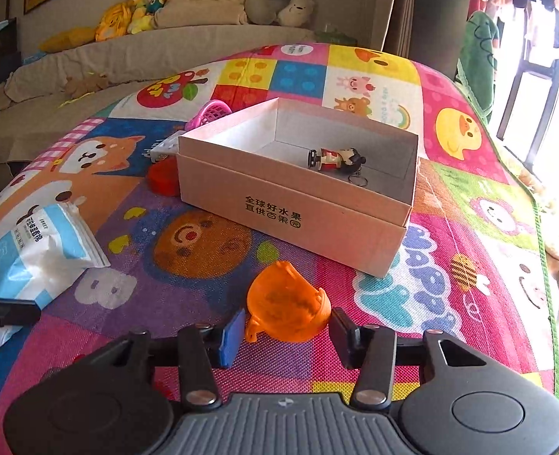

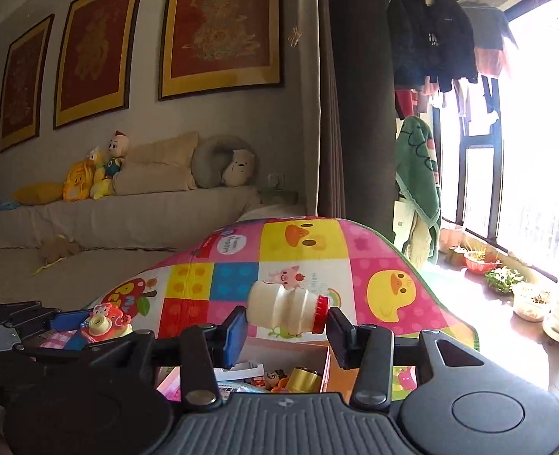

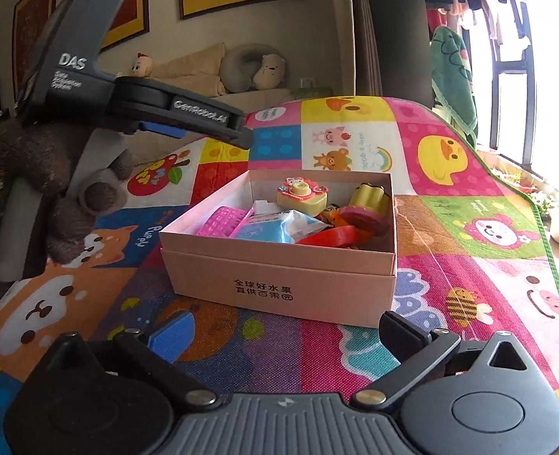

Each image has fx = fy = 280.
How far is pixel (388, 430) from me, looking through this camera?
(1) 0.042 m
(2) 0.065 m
(1) 0.042 m
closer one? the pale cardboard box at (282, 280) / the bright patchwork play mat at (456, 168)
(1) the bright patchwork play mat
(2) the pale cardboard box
(2) the pale cardboard box
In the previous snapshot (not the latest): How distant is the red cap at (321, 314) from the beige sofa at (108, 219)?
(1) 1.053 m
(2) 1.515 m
(2) 1.515 m
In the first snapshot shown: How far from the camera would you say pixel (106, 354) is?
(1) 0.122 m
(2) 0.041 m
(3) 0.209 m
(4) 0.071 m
(4) 0.071 m
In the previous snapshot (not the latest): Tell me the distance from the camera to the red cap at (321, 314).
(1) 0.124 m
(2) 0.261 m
(1) 0.124 m
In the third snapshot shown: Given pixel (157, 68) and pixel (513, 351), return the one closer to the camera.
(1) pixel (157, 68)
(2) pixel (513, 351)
(2) pixel (513, 351)
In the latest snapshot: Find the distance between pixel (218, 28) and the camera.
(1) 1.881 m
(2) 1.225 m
(2) 1.225 m
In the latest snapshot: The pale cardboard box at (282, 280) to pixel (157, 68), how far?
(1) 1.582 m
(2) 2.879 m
(1) 1.582 m
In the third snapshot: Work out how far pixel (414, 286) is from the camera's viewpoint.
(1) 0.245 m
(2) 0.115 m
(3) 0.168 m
(1) 0.245 m
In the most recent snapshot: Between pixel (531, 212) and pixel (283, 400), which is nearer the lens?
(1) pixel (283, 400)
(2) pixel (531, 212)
(1) pixel (283, 400)
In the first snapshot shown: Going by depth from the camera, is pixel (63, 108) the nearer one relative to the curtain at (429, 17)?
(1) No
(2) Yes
(1) No
